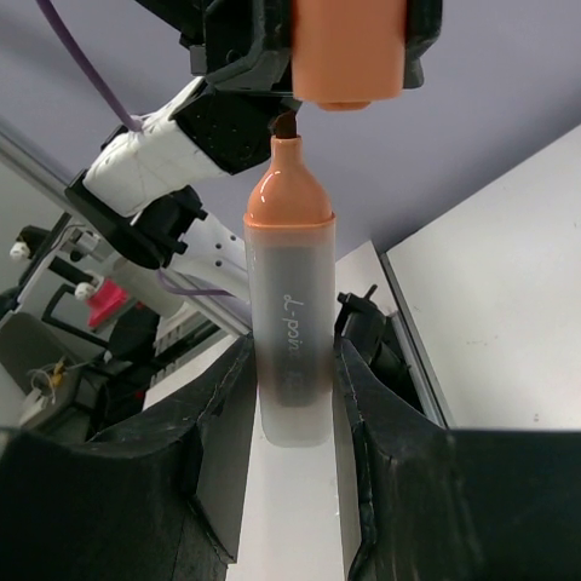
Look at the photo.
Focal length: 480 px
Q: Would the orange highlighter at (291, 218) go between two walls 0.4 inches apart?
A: No
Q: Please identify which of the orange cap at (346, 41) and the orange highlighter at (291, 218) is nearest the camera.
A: The orange cap
